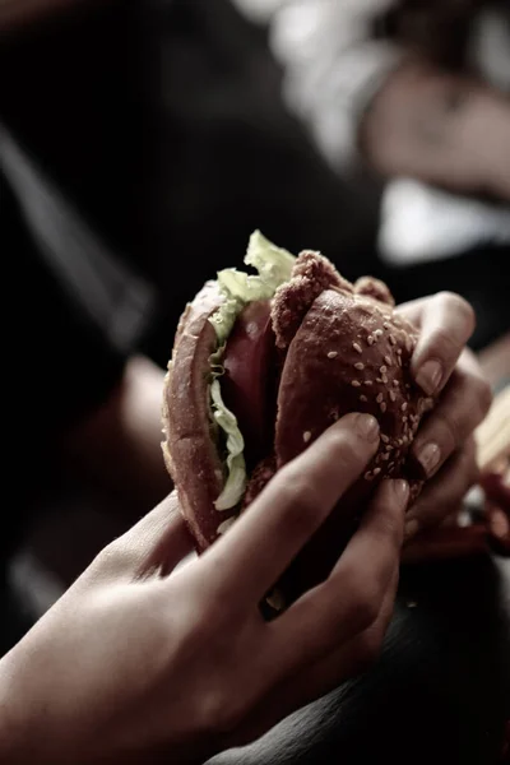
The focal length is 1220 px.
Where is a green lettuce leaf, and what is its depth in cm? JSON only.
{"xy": [225, 323], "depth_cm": 40.1}
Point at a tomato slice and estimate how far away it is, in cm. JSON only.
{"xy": [251, 378], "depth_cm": 39.3}
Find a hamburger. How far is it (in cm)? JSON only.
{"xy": [284, 392], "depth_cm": 38.7}
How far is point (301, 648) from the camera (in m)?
0.348
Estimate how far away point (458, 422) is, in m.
0.458
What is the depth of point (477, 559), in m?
0.486
